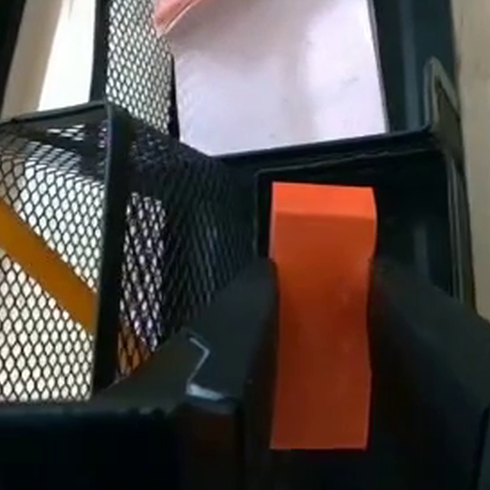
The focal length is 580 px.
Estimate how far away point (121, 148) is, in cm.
12.3
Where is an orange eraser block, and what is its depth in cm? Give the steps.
Location: (322, 243)
Opposite edges: (323, 185), (323, 447)
Span in pixels = 447 - 185 = 262 px
Physical span ≈ 4.6 cm
Depth = focal length · physical span / span in pixels = 580 · 4.6 / 262 = 10.2 cm
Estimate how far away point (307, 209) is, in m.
0.099
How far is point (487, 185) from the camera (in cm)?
17.3
